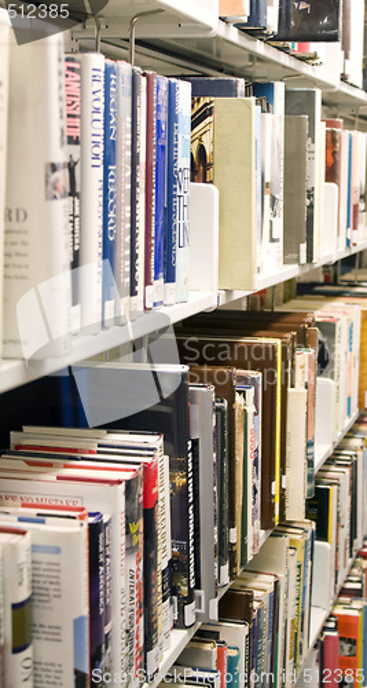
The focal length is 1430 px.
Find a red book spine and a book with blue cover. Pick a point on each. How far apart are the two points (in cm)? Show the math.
Red book spine: pixel (150, 187), depth: about 136.4 cm
Book with blue cover: pixel (110, 194), depth: about 126.7 cm
Offset in the image plane: about 3.7 cm
Depth offset = 136.4 - 126.7 = 9.7 cm
Total distance = sqrt(offset in the image plane^2 + depth offset^2) = sqrt(3.7^2 + 9.7^2) = 10.4 cm
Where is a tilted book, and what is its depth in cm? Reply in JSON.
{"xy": [37, 205], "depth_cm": 112.6}
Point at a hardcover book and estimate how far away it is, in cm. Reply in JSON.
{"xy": [91, 190], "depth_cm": 122.6}
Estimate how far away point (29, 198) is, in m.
1.126
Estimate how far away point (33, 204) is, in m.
1.126
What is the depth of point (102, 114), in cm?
123.2
